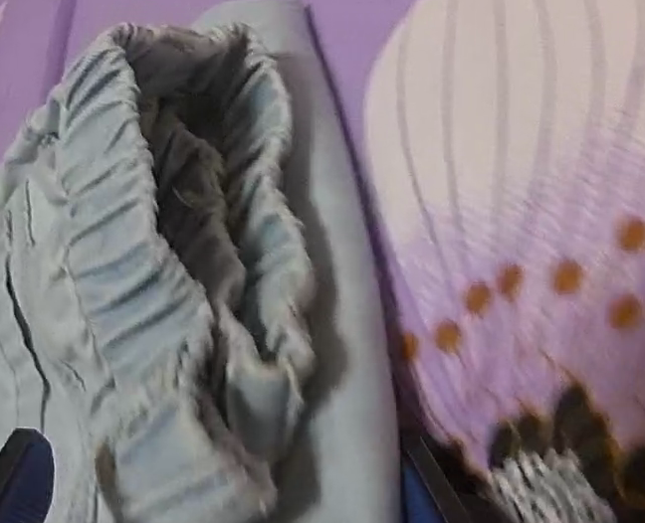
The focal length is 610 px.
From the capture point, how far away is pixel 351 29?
0.164m

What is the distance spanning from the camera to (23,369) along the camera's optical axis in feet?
0.538

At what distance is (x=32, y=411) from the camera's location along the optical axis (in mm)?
158

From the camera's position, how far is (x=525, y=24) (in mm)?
126

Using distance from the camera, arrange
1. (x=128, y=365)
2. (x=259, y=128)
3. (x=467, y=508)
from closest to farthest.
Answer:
(x=467, y=508), (x=128, y=365), (x=259, y=128)

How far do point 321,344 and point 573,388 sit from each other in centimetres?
4.8

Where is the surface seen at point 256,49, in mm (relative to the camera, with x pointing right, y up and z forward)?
(-16, 55, 151)

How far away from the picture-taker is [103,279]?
117mm

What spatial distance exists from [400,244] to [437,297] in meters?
0.016

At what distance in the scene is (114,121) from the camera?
4.93 inches

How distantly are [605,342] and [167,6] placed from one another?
9.39 inches

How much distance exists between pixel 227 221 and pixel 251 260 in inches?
0.49

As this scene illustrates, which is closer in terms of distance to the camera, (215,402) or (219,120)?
(215,402)

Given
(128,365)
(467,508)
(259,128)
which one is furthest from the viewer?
(259,128)

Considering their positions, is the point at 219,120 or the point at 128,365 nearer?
the point at 128,365

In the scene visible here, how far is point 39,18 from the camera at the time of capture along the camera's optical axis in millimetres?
417

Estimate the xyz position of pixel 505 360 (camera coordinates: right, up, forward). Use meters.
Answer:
(0.032, -0.017, 0.103)

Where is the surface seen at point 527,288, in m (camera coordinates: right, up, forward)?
(0.037, -0.005, 0.105)

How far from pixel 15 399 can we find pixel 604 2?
0.189m

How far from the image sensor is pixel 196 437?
9.7 cm

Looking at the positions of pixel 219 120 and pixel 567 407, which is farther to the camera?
pixel 219 120

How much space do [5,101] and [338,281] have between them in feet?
1.234

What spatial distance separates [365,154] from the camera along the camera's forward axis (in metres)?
0.143
